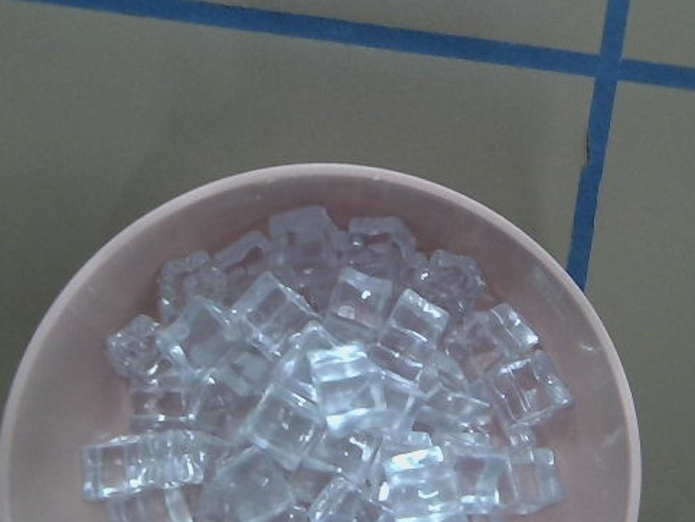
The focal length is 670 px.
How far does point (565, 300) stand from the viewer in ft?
0.702

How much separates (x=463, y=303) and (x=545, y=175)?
8.6 centimetres

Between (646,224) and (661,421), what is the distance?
0.306ft

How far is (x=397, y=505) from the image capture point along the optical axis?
22.3 cm

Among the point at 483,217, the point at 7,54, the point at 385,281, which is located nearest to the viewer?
the point at 483,217

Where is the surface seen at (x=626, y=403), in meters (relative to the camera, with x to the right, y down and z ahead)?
(0.087, 0.044, 0.210)

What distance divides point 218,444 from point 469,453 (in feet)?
0.306

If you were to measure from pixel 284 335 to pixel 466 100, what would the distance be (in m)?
0.136

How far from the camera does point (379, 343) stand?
0.248 metres

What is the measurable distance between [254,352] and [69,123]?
13.7 cm

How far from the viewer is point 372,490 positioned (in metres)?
0.247

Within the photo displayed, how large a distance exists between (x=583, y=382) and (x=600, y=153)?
12.0 cm

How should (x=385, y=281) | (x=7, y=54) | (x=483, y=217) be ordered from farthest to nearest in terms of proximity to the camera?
(x=7, y=54)
(x=385, y=281)
(x=483, y=217)

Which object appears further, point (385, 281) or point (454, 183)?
point (454, 183)

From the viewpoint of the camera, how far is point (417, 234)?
0.254 metres

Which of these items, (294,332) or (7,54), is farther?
(7,54)

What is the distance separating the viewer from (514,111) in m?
0.300

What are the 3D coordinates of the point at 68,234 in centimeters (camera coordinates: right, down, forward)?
(-12.5, -1.2, 29.8)

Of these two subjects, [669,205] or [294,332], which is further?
[669,205]

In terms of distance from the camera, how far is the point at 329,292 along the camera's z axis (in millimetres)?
251

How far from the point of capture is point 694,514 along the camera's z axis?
1.052 feet

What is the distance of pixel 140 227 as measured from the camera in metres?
0.200

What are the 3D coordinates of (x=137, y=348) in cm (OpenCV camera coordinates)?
(-7.8, 3.3, 24.9)
